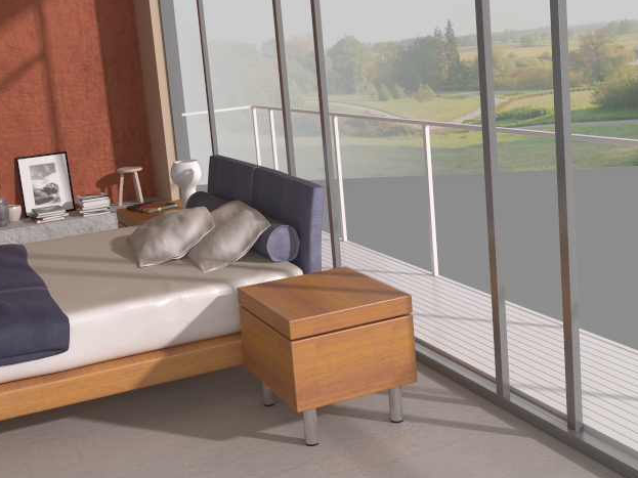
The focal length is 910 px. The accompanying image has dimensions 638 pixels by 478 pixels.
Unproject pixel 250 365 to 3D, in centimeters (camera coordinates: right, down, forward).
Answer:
(-32, 58, 419)

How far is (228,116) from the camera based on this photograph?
25929mm

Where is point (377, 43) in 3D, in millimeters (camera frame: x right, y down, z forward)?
(1575, -5283, 24336)

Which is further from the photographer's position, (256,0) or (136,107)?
(256,0)

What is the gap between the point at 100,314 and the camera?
4051mm

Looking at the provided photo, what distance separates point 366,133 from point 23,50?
17411mm

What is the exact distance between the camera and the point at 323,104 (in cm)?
528

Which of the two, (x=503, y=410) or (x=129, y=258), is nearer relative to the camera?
(x=503, y=410)

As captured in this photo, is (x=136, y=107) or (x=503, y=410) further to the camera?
(x=136, y=107)

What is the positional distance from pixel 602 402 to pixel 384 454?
939mm

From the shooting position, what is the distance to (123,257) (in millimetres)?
4982

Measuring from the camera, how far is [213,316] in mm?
4265

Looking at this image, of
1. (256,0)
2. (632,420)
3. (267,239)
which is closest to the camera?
(632,420)

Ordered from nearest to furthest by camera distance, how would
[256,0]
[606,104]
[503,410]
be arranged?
1. [503,410]
2. [606,104]
3. [256,0]

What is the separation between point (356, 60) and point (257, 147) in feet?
54.5

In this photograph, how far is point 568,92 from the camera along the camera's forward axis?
3356mm

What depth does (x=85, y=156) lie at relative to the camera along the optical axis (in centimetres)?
848

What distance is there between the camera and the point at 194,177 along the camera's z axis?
20.1ft

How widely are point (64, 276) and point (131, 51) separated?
14.2ft

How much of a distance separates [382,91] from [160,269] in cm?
2057

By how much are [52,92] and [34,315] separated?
478cm

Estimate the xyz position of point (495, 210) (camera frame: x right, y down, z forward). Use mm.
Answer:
(737, -121, 3823)

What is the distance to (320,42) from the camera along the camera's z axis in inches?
205
